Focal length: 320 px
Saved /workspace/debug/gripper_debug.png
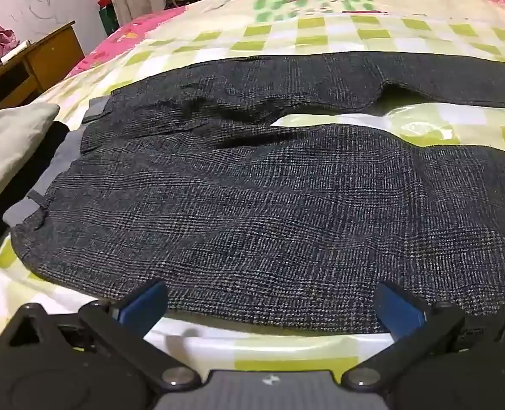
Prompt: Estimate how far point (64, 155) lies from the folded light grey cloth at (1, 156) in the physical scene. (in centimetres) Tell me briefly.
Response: My estimate is 9cm.

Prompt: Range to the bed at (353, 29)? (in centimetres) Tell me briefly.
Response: About 48cm.

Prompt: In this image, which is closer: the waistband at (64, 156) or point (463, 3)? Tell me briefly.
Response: Pretty sure it's the waistband at (64, 156).

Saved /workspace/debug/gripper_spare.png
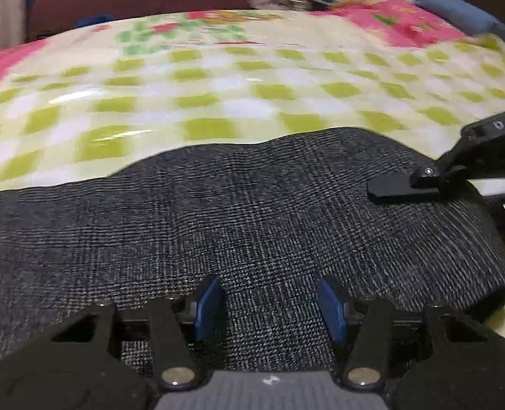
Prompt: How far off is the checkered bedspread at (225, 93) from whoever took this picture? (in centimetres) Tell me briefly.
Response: Roughly 41cm from the viewpoint.

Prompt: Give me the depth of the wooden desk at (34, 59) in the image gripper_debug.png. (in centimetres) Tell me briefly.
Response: I'd estimate 108cm.

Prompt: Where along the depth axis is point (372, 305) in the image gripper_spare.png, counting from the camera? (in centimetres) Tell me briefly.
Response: 9cm, roughly.

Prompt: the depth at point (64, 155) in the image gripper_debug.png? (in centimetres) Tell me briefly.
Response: That's 36cm.

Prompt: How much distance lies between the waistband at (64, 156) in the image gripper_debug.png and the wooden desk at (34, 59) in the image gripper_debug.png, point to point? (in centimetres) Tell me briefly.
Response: The distance is about 120cm.

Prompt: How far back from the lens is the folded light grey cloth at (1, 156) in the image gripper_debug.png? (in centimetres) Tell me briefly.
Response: I'd say 31cm.

